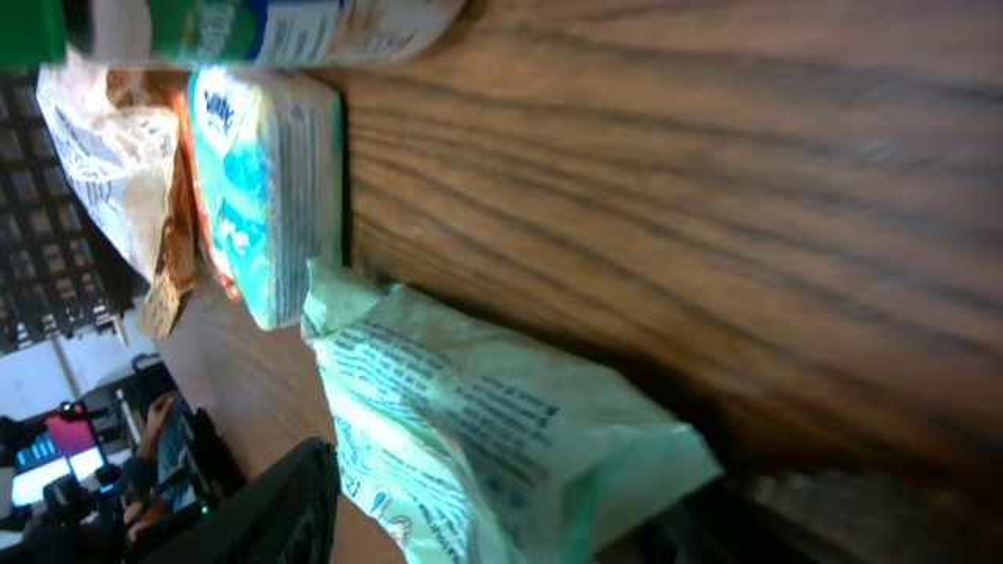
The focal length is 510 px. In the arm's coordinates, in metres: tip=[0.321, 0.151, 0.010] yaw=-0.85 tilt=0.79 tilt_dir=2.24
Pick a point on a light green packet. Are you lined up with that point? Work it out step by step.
Light green packet: at (513, 456)
Where the gripper would land if lowered straight down: (496, 465)
Gap right in the image ≈ 0.011 m
Gap up in the image ≈ 0.012 m
Image right, in the arm's axes = (cos(yaw), sin(yaw)) = (cos(-0.85), sin(-0.85)) = (0.660, -0.751)
Image up, in the arm's axes = (-sin(yaw), cos(yaw)) = (0.751, 0.660)
Move = gap right × image right + gap up × image up = 0.011 × (0.660, -0.751) + 0.012 × (0.751, 0.660) = (0.016, 0.000) m
Goal = tip + move = (0.321, 0.151) + (0.016, 0.000) = (0.337, 0.151) m
Distance to move = √(0.016² + 0.000²) = 0.016 m
Lined up (within 0.02 m)? 0.016 < 0.02, so yes
